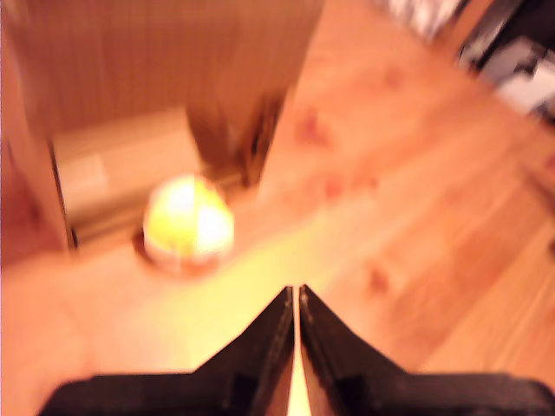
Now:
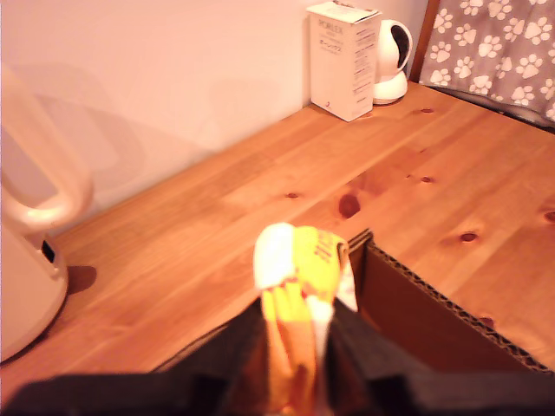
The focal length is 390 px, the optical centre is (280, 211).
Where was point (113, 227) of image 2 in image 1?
out of view
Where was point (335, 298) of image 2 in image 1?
moved
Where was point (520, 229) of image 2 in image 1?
[363, 70]
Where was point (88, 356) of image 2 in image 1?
out of view
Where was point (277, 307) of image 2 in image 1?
moved
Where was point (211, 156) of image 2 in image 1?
out of view
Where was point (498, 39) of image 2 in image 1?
out of view
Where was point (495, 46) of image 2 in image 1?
out of view
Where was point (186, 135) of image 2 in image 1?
out of view
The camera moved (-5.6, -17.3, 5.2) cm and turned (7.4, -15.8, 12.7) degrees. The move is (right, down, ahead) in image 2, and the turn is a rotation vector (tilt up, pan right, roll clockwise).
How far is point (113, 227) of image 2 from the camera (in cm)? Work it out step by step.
Same point in image 1: out of view, so can't triangulate
Estimated depth ≈ 48.7 cm
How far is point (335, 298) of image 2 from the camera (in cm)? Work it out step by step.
Same point in image 1: it moved, so can't triangulate
Estimated depth ≈ 11.3 cm
